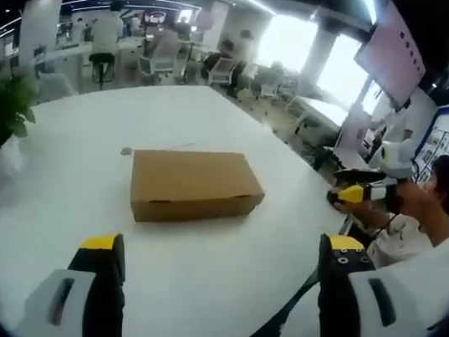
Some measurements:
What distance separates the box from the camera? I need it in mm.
360

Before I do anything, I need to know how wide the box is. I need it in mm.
165

